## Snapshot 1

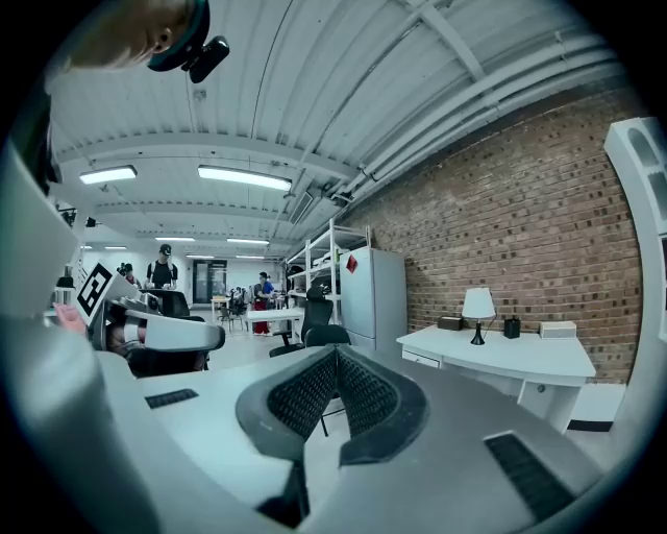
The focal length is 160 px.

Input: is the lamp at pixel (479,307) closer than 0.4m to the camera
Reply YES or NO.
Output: NO
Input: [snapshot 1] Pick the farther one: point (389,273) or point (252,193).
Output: The farther one is point (252,193).
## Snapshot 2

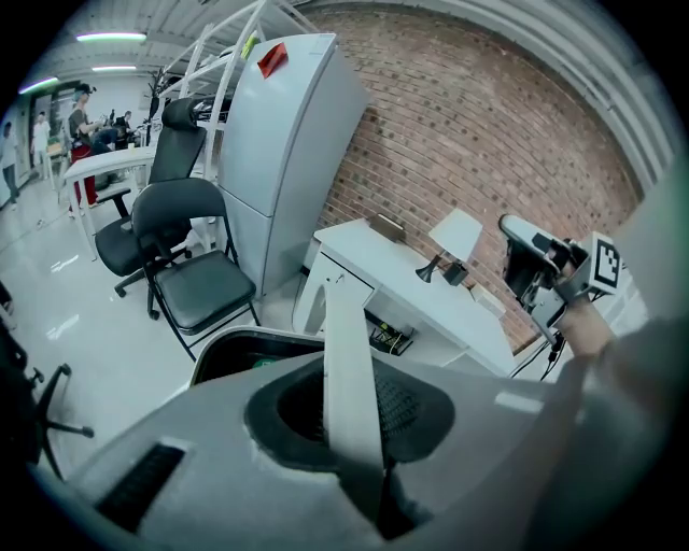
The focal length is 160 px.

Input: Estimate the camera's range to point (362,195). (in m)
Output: Roughly 1.09m.
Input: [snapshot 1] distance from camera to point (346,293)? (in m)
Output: Around 1.70m.
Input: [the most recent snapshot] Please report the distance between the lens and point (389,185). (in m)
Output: About 0.99m.
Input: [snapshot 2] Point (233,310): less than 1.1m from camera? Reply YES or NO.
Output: YES
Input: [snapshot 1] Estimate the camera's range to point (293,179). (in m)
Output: That's 2.38m.
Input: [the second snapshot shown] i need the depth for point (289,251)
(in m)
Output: Close to 1.12m.
